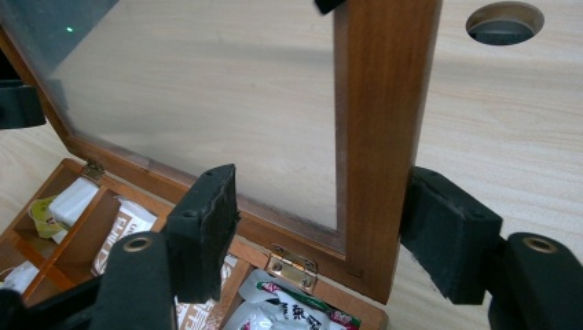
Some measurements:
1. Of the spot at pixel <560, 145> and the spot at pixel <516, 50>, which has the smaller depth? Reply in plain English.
Between the spot at pixel <516, 50> and the spot at pixel <560, 145>, the nearer to the camera turns out to be the spot at pixel <560, 145>.
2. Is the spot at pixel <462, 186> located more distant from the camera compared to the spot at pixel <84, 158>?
nope
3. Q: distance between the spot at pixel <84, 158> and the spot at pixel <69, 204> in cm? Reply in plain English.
The Euclidean distance from the spot at pixel <84, 158> to the spot at pixel <69, 204> measures 3.6 cm.
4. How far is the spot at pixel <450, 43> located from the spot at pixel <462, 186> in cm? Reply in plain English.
From the spot at pixel <450, 43> to the spot at pixel <462, 186> it is 12.5 cm.
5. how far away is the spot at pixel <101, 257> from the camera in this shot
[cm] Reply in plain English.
The spot at pixel <101, 257> lies at roughly 19.7 cm from the camera.
